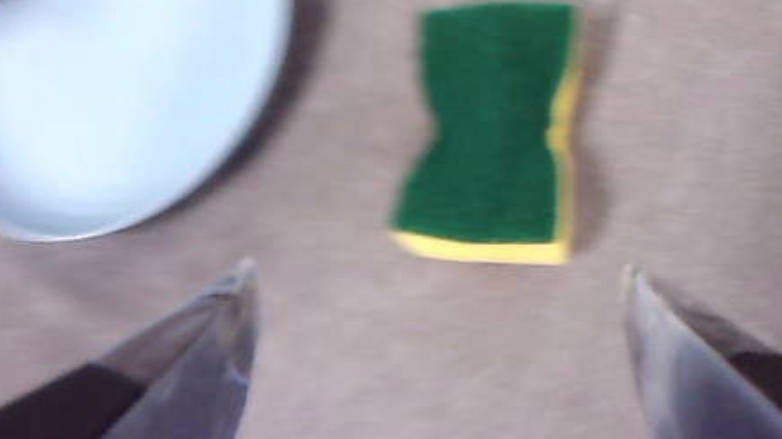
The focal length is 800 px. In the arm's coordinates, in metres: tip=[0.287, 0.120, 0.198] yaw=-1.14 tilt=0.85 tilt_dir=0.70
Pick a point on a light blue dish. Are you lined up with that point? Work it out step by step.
Light blue dish: at (86, 95)
Spot straight below the gripper: (586, 411)
Gap right in the picture ≈ -0.242 m
Gap up in the picture ≈ 0.158 m
Picture right, in the arm's axes = (cos(yaw), sin(yaw)) = (cos(-1.14), sin(-1.14)) = (0.418, -0.909)
Picture up, in the arm's axes = (-sin(yaw), cos(yaw)) = (0.909, 0.418)
Move = gap right × picture right + gap up × picture up = -0.242 × (0.418, -0.909) + 0.158 × (0.909, 0.418) = (0.042, 0.286) m
New position = tip + move = (0.287, 0.120) + (0.042, 0.286) = (0.329, 0.406) m
Length of the move = √(0.042² + 0.286²) = 0.289 m
Lined up (within 0.02 m)? 0.289 ≥ 0.02, so no
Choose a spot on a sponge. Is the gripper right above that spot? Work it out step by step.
Sponge: at (488, 193)
Spot straight below the gripper: (586, 411)
Gap right in the picture ≈ -0.027 m
Gap up in the picture ≈ 0.074 m
Picture right, in the arm's axes = (cos(yaw), sin(yaw)) = (cos(-1.14), sin(-1.14)) = (0.418, -0.909)
Picture up, in the arm's axes = (-sin(yaw), cos(yaw)) = (0.909, 0.418)
Move = gap right × picture right + gap up × picture up = -0.027 × (0.418, -0.909) + 0.074 × (0.909, 0.418) = (0.056, 0.055) m
New position = tip + move = (0.287, 0.120) + (0.056, 0.055) = (0.343, 0.175) m
Length of the move = √(0.056² + 0.055²) = 0.078 m
Lined up (within 0.02 m)? 0.078 ≥ 0.02, so no
